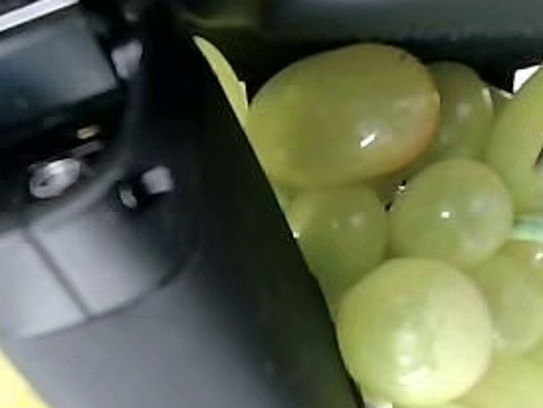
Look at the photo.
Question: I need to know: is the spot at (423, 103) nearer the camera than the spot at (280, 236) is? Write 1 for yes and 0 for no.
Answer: 0

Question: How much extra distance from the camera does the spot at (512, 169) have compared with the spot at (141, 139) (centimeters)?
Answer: 5.1 centimetres

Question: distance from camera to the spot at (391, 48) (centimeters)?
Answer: 9.9 centimetres

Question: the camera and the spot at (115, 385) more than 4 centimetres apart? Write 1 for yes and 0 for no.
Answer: 1

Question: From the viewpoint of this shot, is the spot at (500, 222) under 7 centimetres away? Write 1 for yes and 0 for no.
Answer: 0

